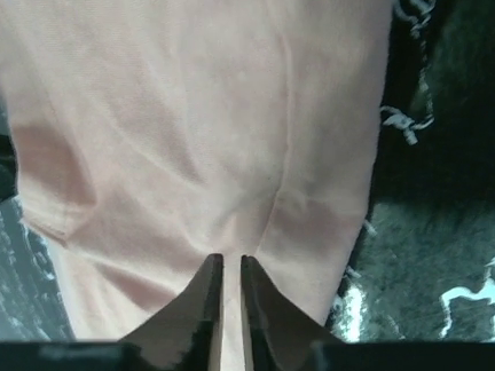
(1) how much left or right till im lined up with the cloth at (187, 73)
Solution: Left 12 mm
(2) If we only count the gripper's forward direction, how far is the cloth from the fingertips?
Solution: 26 mm
